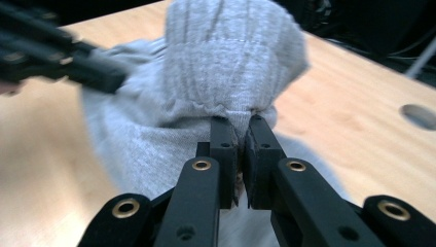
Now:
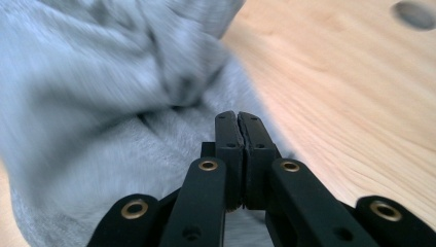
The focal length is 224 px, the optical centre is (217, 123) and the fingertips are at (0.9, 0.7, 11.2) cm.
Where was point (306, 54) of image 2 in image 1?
[335, 151]
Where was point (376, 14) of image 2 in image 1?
[388, 115]
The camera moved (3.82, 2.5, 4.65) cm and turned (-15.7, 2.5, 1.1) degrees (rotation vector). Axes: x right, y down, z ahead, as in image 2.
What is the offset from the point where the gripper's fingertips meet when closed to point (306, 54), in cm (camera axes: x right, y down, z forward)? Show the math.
Match in image 1: (335, 151)
Lens distortion: small
With the camera's turn undone = (335, 151) rotated by (15.7, -2.5, -1.1) degrees = (323, 87)
Shift in y = 87 - 54 = 33 px
Pixels from centre = 87 - 123 = -36 px
Depth = (focal length · move down - pixels from centre · move ahead) / shift = (224 · 2.5 - (-36) · 4.65) / 33 = (560 - (-167.4)) / 33 = 727.4 / 33 = 22.0 cm
Right of the camera = (x - centre x) · depth / focal length = (306 - 217) · 22.0 / 224 = 8.7 cm
Down from the camera = (y - centre y) · depth / focal length = (54 - 123) · 22.0 / 224 = -6.8 cm
From the fingertips = (right, down, depth) - fingertips = (8.7, -6.8, 22.0) - (0.9, 0.7, 11.2) = (7.8, -7.5, 10.8) cm
Between the fingers? no
